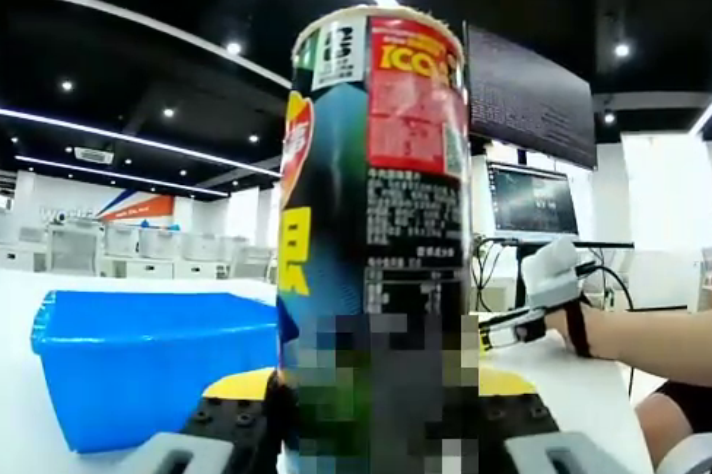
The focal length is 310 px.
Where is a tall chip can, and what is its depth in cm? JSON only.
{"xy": [375, 185], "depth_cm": 7.4}
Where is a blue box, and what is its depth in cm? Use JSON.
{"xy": [132, 360], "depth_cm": 11.3}
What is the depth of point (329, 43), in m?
0.083
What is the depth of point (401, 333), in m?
0.072
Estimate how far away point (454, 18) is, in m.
2.185
